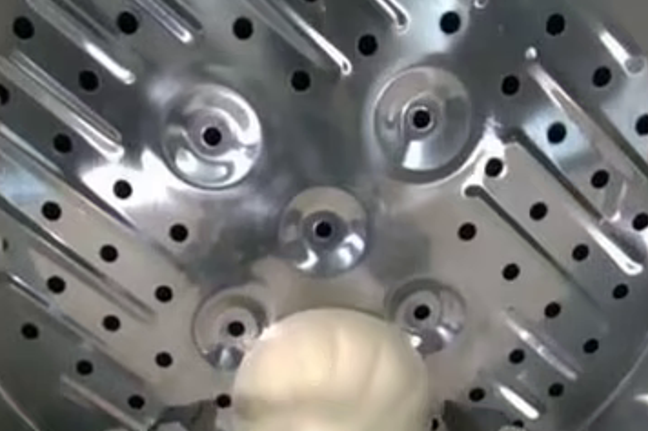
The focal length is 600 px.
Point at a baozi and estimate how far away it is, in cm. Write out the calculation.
Position in the image: (330, 390)
Opposite edges: (234, 387), (430, 390)
Size in pixels = sqrt((430 - 234)^2 + (390 - 387)^2) = 196 px
Real size ≈ 7.8 cm
Depth = focal length * real size / size in pixels = 600 * 7.8 / 196 = 23.9 cm
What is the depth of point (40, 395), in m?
0.24
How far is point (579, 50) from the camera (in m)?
0.20
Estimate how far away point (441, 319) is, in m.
0.23
